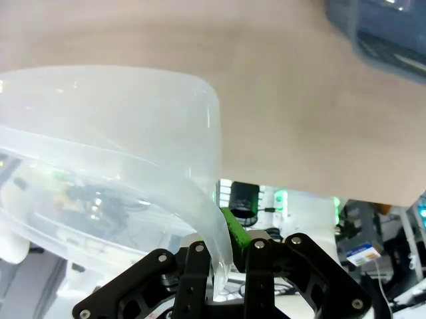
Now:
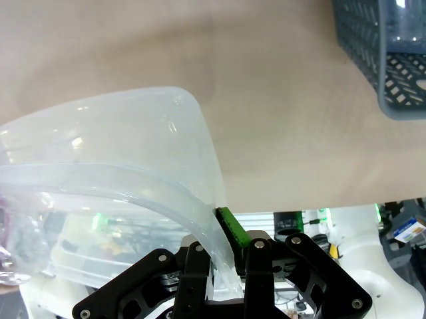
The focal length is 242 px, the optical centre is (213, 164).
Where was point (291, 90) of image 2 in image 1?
[272, 47]
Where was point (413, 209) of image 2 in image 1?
[370, 234]
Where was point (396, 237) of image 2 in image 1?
[348, 258]
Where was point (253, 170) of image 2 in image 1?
[219, 124]
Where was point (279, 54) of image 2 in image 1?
[268, 9]
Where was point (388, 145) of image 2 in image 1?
[359, 131]
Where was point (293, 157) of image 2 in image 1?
[261, 119]
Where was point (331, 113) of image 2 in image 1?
[307, 80]
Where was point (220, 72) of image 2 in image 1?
[209, 14]
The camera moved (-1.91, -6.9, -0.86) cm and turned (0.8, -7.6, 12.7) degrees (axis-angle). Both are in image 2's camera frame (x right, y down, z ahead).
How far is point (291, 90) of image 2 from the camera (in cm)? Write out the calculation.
Match in image 1: (272, 47)
Lens distortion: too large to triangulate
Depth ≈ 26.7 cm
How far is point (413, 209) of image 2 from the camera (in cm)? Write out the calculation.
Match in image 1: (370, 234)
Lens distortion: too large to triangulate
Depth ≈ 113.8 cm
